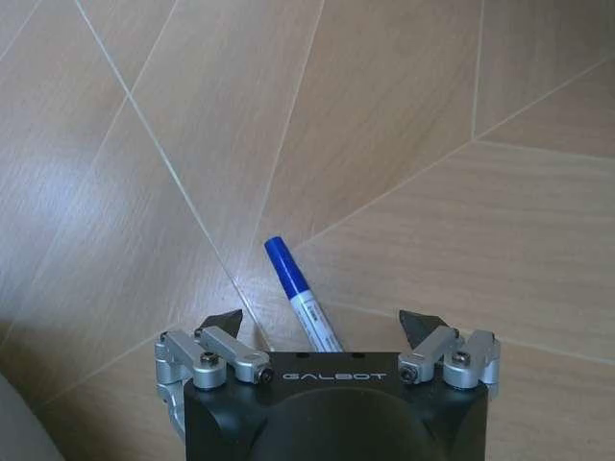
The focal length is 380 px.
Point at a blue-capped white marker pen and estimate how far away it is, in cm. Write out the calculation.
Pixel: (312, 319)
Edges: (290, 303), (311, 292)
Span in the image = √((311 - 290)² + (303 - 292)²) = 24 px
Actual span ≈ 1.6 cm
Distance from the camera = focal length · actual span / span in the image = 380 · 1.6 / 24 = 25.3 cm
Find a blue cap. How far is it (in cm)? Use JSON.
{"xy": [293, 282], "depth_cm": 26.5}
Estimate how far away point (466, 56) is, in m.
0.337
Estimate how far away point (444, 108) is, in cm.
32.0
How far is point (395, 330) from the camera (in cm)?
26.1
